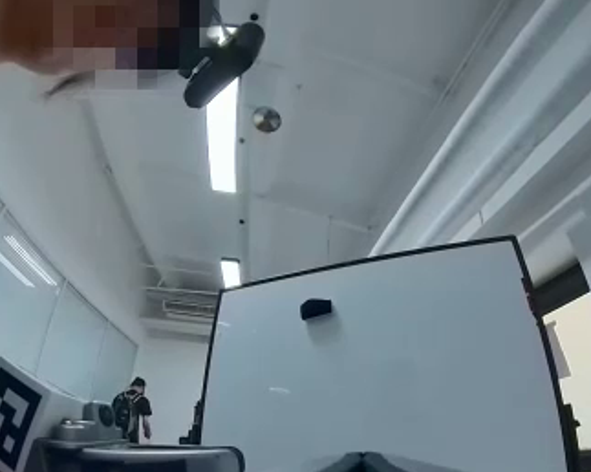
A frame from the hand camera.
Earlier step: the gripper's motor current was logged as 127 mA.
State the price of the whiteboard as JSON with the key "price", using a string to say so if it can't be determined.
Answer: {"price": "can't tell from the photo"}
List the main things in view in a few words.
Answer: Whiteboard, dark block, ceiling lights, pipes, person, windows
Looking at this photo, what's the depth of the point at (116, 328), in cm? Return JSON.
Answer: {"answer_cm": 401}
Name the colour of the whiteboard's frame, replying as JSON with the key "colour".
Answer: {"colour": "black"}
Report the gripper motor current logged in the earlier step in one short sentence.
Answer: The logged gripper motor current was 127 mA.
Judge whether the whiteboard at pixel (376, 357) lies more than 50 centimeters away from the camera. Return JSON.
Answer: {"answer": true}
Camera distance of the black block at pixel (313, 310), in cm? Return JSON.
Answer: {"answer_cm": 92}
Give me the range from the camera to the point at (121, 222). In cm, please. Return JSON.
Answer: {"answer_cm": 361}
